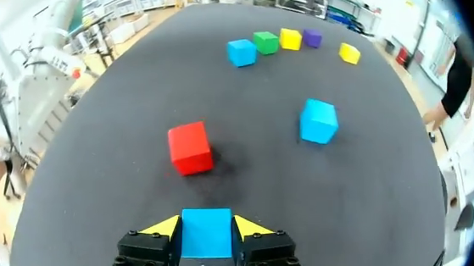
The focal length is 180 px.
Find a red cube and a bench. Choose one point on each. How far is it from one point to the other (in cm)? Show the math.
Red cube: pixel (189, 147), depth ≈ 13.4 cm
Bench: pixel (361, 210), depth ≈ 12.1 cm
Offset in the image plane ≈ 17.1 cm
Depth offset = 13.4 − 12.1 = 1.3 cm
Straight-line distance = √(offset in the image plane² + depth offset²) = √(17.1² + 1.3²) = 17.1 cm
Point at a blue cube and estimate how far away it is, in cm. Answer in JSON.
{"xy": [205, 238], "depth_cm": 9.3}
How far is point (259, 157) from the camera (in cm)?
15.9
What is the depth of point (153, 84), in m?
0.229
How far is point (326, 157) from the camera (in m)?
0.153
